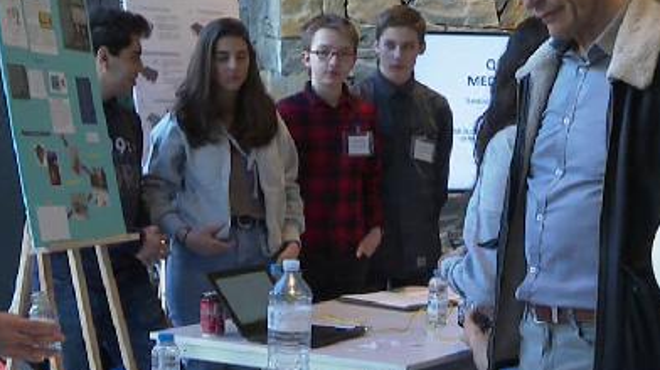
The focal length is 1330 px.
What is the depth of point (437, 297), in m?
4.07
